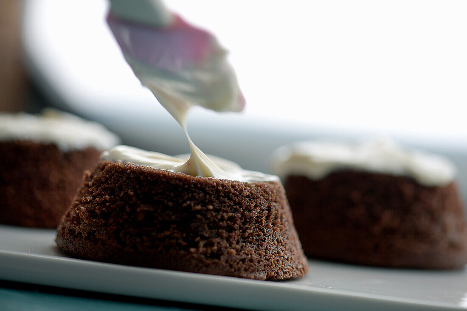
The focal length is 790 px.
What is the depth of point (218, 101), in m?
0.214
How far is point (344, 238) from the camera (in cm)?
29.2
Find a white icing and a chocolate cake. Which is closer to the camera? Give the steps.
White icing: pixel (361, 160), depth ~ 30.0 cm
Chocolate cake: pixel (181, 224), depth ~ 20.8 cm
Comparison: 20.8 < 30.0
Closer to the camera: chocolate cake
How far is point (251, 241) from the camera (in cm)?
21.6
